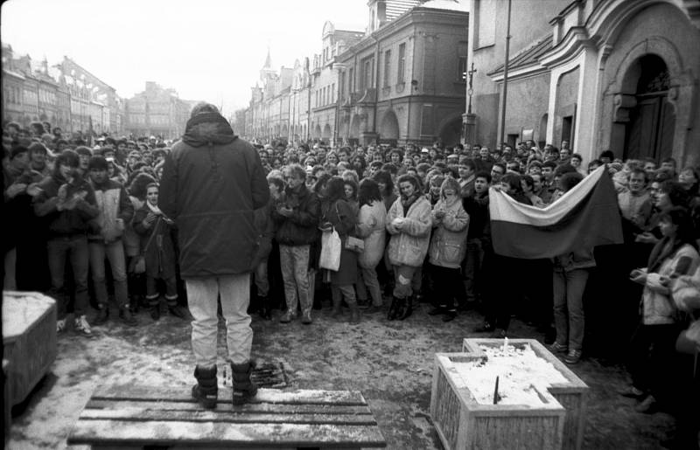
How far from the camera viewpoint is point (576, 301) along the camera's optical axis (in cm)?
608

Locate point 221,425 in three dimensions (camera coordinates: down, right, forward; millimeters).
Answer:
(1309, -838, 3551)

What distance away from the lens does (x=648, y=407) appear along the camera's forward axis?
5094 millimetres

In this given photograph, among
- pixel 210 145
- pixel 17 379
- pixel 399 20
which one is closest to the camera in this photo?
pixel 17 379

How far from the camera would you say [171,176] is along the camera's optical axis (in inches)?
152

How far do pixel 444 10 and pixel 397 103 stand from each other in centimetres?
582

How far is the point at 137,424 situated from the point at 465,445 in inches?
87.5

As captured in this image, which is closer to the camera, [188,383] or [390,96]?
[188,383]

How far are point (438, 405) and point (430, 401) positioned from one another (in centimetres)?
38

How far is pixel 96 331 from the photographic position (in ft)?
21.9

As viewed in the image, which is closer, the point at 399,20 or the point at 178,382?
the point at 178,382

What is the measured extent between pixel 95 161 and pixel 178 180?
346 centimetres

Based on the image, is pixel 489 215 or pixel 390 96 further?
pixel 390 96

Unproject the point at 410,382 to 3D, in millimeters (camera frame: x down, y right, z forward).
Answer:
(1644, 635, 5672)

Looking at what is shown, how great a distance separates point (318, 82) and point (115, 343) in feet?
171

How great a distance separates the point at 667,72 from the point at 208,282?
471 inches

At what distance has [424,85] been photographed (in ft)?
101

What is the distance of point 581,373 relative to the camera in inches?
233

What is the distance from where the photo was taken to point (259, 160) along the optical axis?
4004 mm

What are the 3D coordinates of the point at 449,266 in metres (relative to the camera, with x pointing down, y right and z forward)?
(0.58, 1.38, 7.57)

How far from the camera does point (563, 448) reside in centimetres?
434

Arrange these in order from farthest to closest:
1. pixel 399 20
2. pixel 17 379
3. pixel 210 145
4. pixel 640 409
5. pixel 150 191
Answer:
pixel 399 20
pixel 150 191
pixel 640 409
pixel 210 145
pixel 17 379

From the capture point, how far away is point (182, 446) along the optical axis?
3.43 m
